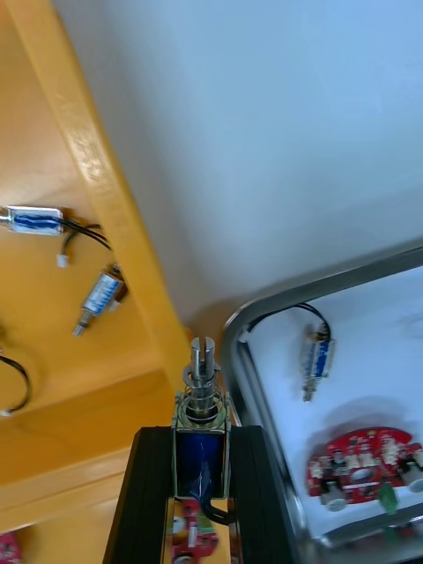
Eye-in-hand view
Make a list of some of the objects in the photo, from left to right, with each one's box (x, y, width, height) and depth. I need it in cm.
red circuit board: [172, 500, 47, 64], 28.4 cm
metal tray: [221, 247, 202, 317], 28.5 cm
red circuit board: [307, 427, 116, 77], 25.6 cm

